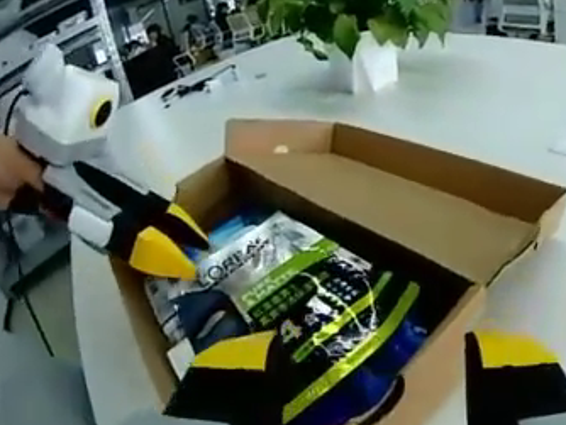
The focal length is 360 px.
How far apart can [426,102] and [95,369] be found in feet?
2.019

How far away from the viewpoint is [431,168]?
1.088ft

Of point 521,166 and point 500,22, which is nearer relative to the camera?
point 521,166

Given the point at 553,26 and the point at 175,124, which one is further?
the point at 553,26

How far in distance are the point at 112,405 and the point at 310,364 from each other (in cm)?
21.9

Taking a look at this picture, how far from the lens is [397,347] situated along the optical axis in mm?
166

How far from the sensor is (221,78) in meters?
1.115

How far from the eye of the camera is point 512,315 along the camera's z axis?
212mm

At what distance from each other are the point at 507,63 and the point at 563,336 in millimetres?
686

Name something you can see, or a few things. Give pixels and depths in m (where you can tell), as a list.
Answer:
- potted plant (363,9): 0.537 m
- lid (412,204)

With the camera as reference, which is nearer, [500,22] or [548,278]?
[548,278]

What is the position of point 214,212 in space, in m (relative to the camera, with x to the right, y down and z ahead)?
(-0.074, 0.001, 0.379)

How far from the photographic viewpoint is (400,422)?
14.9 centimetres

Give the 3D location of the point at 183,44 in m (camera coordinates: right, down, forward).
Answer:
(-1.810, -2.722, 5.421)

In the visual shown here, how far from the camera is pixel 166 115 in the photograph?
102.8 centimetres

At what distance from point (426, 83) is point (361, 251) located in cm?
54.1

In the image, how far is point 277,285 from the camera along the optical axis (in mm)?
221

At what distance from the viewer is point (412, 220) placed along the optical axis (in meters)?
0.238
